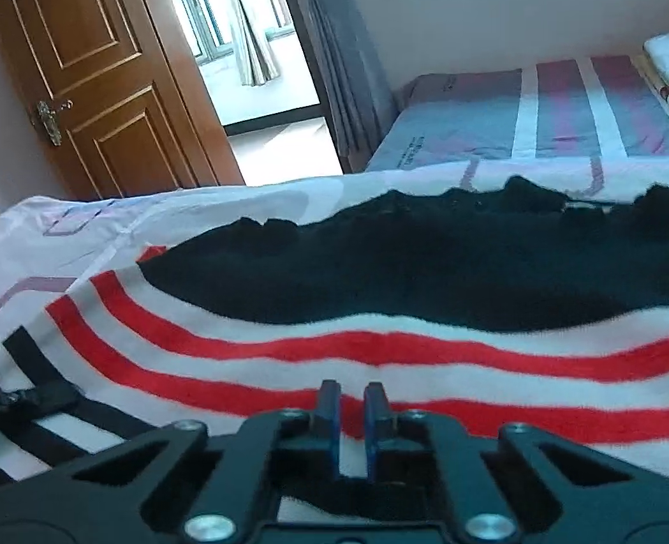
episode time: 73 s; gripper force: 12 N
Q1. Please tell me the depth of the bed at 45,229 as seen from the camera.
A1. 1.9 feet.

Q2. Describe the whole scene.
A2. A knitted garment with a black section and red, white and black stripes is spread out on a light patterned bed cover, with black gripper jaws in front of it. Behind it are an open wooden door, a bright doorway with a grey curtain beside it, and another bed with a striped cover.

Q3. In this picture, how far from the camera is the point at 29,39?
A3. 4.4 feet.

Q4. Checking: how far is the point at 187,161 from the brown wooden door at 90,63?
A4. 2.1 feet.

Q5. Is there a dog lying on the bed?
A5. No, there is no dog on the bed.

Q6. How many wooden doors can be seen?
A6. There is one wooden door.

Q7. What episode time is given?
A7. The episode time given is 73 s.

